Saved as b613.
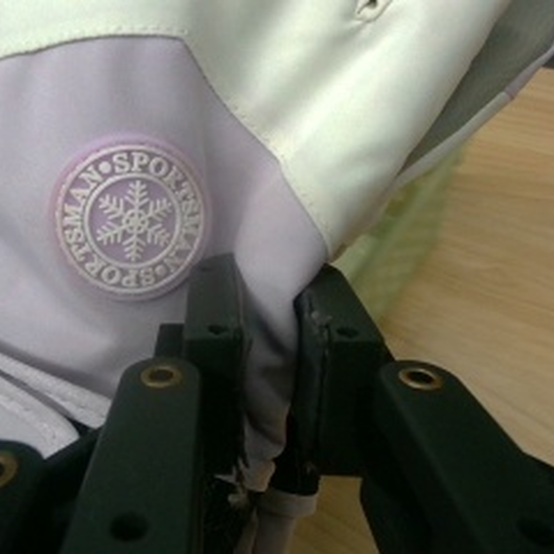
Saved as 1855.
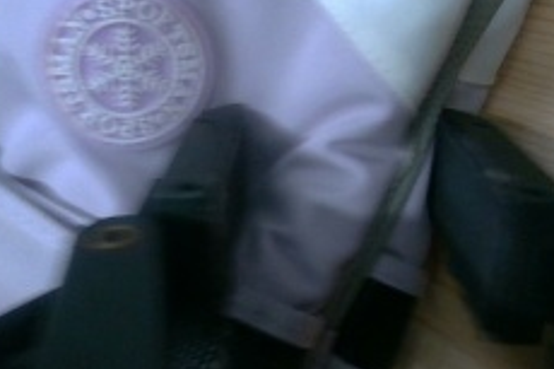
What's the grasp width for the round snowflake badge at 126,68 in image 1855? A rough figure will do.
about 30 millimetres
